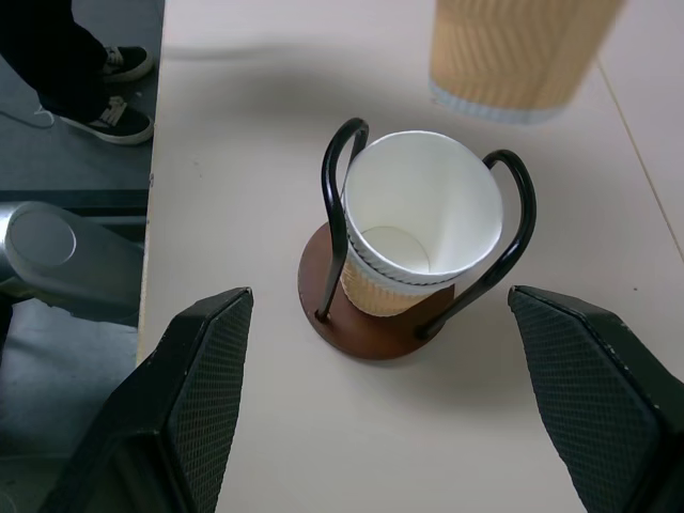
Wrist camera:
[INFO] camera range to the spot at pixel column 127, row 136 (inches): 47
[INFO] closer one (the spot at pixel column 82, row 188, the spot at pixel column 228, row 363): spot at pixel column 228, row 363
[INFO] the spot at pixel column 449, row 438 z distance from camera (inches): 10
[INFO] the spot at pixel column 394, row 168 z distance from camera (inches): 9
[INFO] the spot at pixel column 445, row 232 distance to camera (inches): 9
